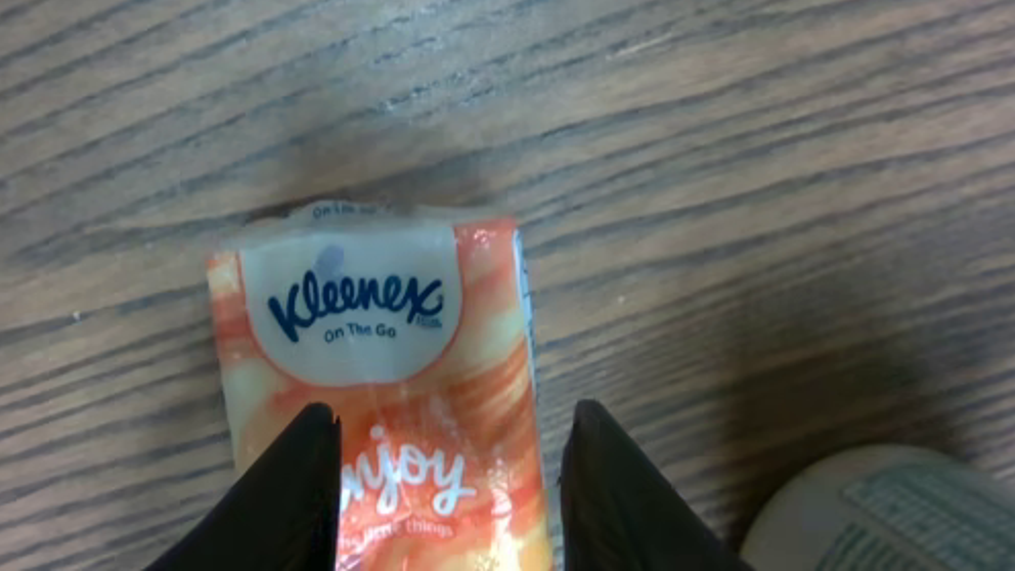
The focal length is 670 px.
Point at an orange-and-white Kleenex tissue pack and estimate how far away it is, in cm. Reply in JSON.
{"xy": [367, 293], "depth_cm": 10.6}
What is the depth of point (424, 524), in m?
0.108
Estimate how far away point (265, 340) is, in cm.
10.5
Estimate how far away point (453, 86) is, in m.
0.132
